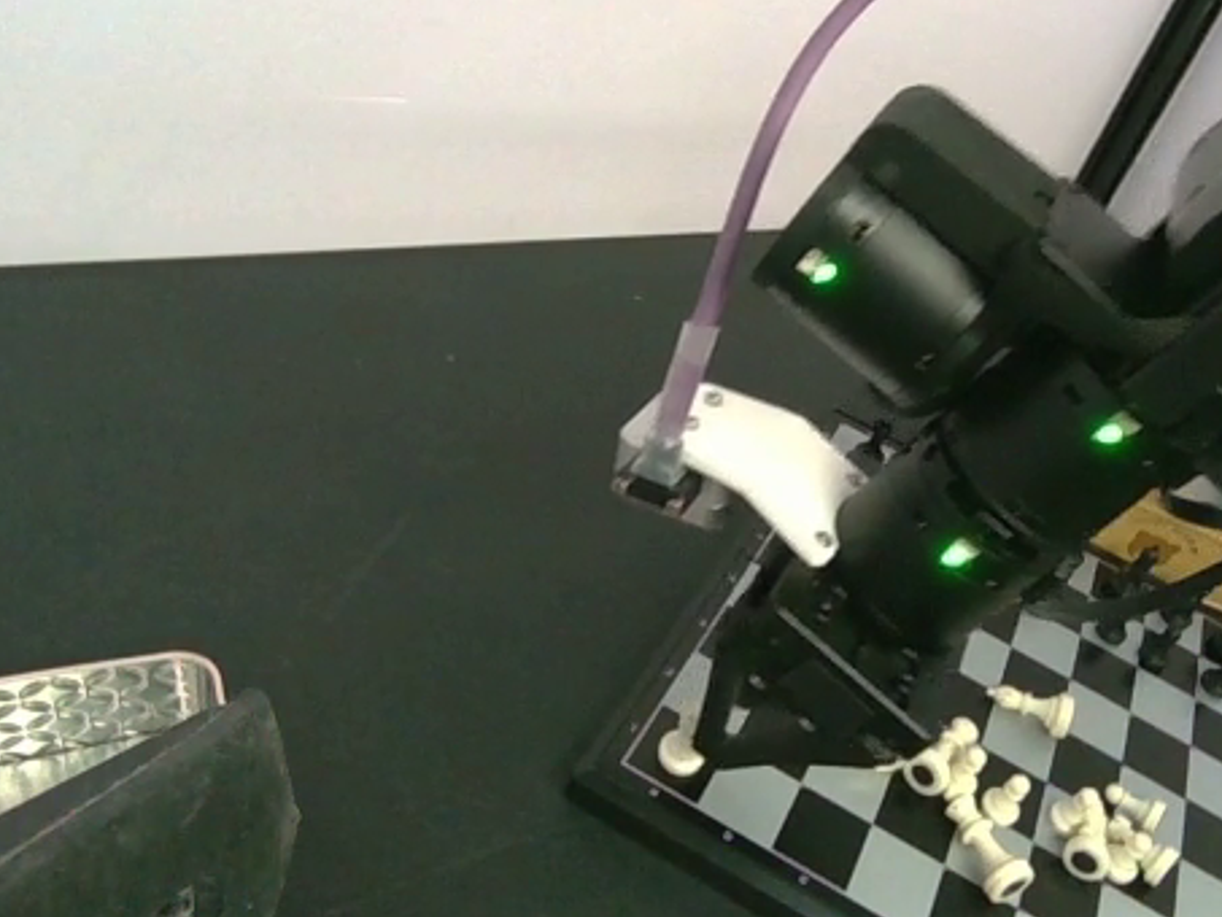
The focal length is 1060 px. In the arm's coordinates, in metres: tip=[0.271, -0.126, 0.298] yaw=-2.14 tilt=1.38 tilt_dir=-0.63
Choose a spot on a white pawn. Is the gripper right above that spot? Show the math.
White pawn: at (1010, 872)
Going straight down, the gripper lands: below the picture
Offset right in the picture ≈ 0.169 m
Offset up in the picture ≈ 0.155 m
Picture right, in the arm's axes = (cos(yaw), sin(yaw)) = (cos(-2.14), sin(-2.14)) = (-0.539, -0.842)
Picture up, in the arm's axes = (-sin(yaw), cos(yaw)) = (0.842, -0.539)
Move = offset right × picture right + offset up × picture up = 0.169 × (-0.539, -0.842) + 0.155 × (0.842, -0.539) = (0.039, -0.226) m
Target = tip + move = (0.271, -0.126) + (0.039, -0.226) = (0.310, -0.352) m
Distance to move = √(0.039² + (-0.226)²) = 0.229 m
Lined up (within 0.02 m)? 0.229 ≥ 0.02, so no
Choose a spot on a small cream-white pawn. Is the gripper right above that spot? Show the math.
Small cream-white pawn: at (1147, 810)
Going straight down, the gripper lands: below the picture
Offset right in the picture ≈ 0.243 m
Offset up in the picture ≈ 0.198 m
Picture right, in the arm's axes = (cos(yaw), sin(yaw)) = (cos(-2.14), sin(-2.14)) = (-0.539, -0.842)
Picture up, in the arm's axes = (-sin(yaw), cos(yaw)) = (0.842, -0.539)
Move = offset right × picture right + offset up × picture up = 0.243 × (-0.539, -0.842) + 0.198 × (0.842, -0.539) = (0.036, -0.311) m
Target = tip + move = (0.271, -0.126) + (0.036, -0.311) = (0.307, -0.437) m
Distance to move = √(0.036² + (-0.311)²) = 0.313 m
Lined up (within 0.02 m)? 0.313 ≥ 0.02, so no
